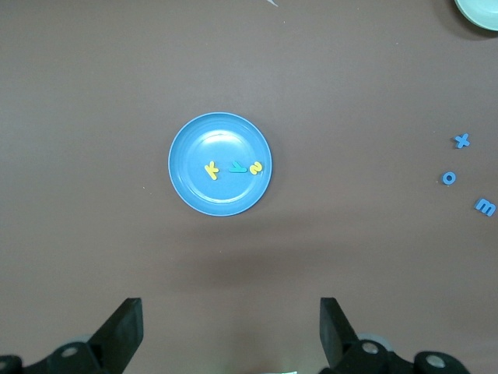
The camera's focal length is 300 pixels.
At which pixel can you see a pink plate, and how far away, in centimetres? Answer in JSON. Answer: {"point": null, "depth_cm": null}
